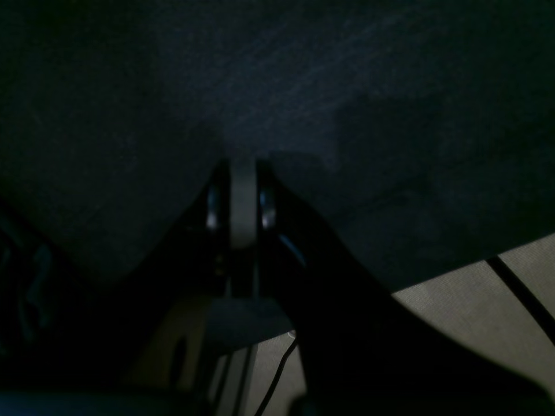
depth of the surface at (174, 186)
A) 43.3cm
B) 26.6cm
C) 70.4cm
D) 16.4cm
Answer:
D)
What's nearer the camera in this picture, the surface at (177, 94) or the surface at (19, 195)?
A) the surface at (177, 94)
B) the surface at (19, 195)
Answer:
A)
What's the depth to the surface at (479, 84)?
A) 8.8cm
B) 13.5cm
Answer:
B)
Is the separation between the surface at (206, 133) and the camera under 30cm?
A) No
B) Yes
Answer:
B)
